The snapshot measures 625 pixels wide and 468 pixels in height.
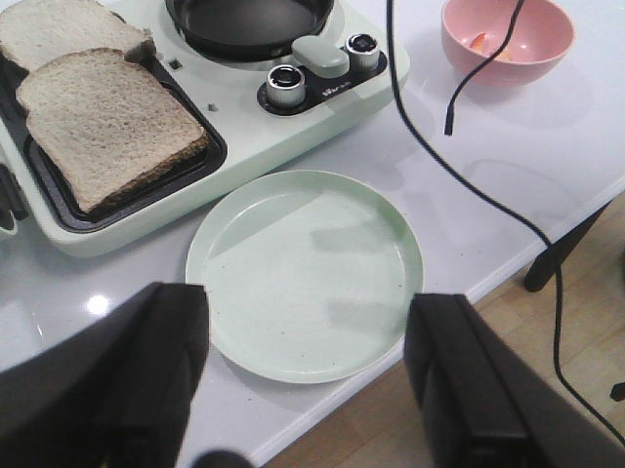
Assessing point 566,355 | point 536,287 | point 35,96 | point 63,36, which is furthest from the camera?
point 536,287

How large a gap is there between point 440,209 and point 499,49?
218mm

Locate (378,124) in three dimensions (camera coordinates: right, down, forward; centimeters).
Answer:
(6.6, -9.0, 48.9)

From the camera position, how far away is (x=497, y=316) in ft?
4.132

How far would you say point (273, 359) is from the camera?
344mm

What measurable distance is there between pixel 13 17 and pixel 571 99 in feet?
1.847

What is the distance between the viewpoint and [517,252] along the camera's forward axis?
16.05 inches

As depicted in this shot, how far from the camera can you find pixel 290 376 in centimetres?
33.2

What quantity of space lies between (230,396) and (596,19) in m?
0.608

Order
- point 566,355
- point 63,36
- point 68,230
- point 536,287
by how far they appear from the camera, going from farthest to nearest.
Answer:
1. point 536,287
2. point 566,355
3. point 63,36
4. point 68,230

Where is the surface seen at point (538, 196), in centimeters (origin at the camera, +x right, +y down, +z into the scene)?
(20.6, -1.5, 44.1)

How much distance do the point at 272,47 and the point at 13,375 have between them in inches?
15.91

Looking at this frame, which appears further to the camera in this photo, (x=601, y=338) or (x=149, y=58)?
(x=601, y=338)

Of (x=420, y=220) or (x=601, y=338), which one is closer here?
(x=420, y=220)

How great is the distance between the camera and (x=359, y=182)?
1.364 ft

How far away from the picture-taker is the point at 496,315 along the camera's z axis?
126.1 centimetres

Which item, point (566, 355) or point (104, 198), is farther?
point (566, 355)

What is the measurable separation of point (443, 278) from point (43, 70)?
369 millimetres

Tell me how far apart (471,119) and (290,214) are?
222mm

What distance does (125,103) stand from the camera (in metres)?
0.390

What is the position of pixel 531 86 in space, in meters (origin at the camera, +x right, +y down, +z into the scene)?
(0.238, -0.138, 0.526)

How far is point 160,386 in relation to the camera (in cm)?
8.0

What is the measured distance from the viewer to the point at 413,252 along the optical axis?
0.388 meters
